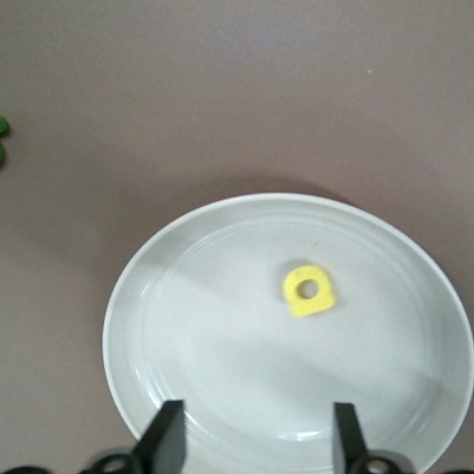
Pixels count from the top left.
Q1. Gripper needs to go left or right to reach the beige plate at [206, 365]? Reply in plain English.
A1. Relative to my fingers, the beige plate at [206, 365] is on my left.

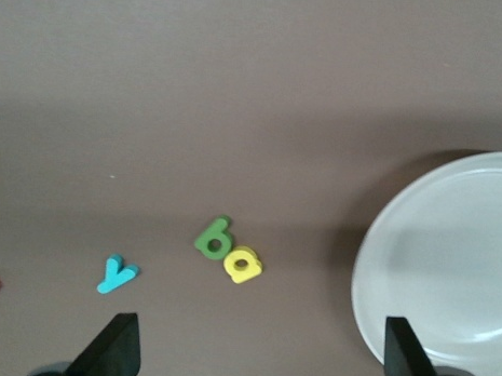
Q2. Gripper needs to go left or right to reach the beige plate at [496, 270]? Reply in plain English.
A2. Relative to my fingers, the beige plate at [496, 270] is on my right.

